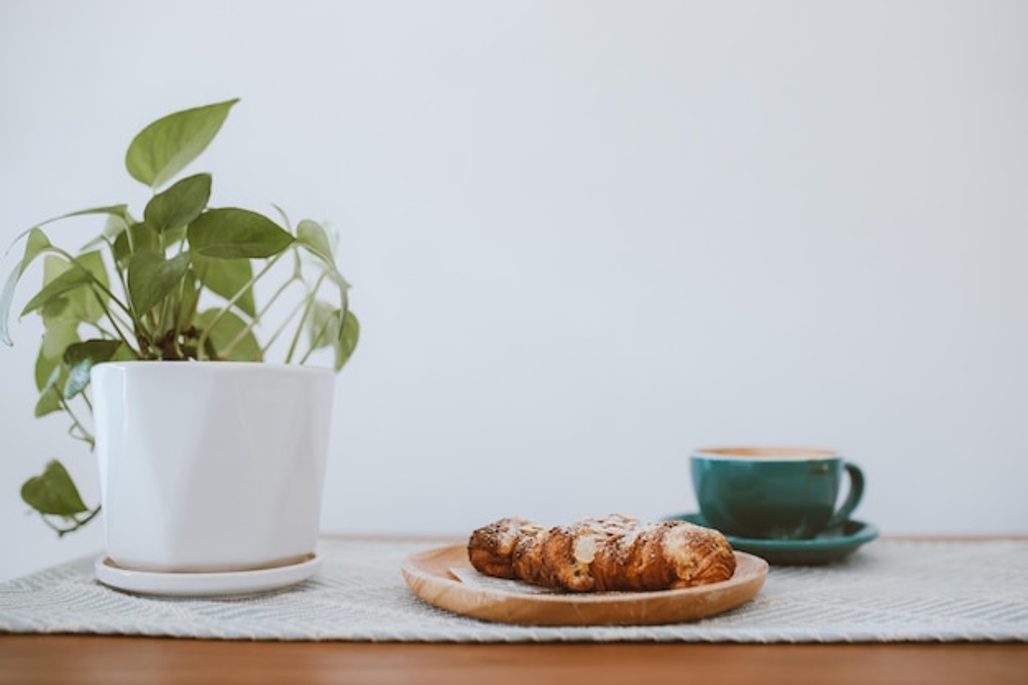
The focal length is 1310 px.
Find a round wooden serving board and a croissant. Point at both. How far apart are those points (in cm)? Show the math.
Round wooden serving board: at (575, 605), depth ≈ 69.9 cm
Croissant: at (603, 554), depth ≈ 74.9 cm
Difference in the image plane ≈ 2.7 cm
Depth difference = 74.9 - 69.9 = 5.0 cm
Distance = √(difference in the image plane² + depth difference²) = √(2.7² + 5.0²) = 5.7 cm
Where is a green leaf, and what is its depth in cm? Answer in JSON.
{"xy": [174, 142], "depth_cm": 81.0}
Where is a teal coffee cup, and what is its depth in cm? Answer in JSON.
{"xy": [774, 490], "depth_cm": 90.7}
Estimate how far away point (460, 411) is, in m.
1.176
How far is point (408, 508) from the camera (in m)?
1.182
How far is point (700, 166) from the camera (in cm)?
118.2
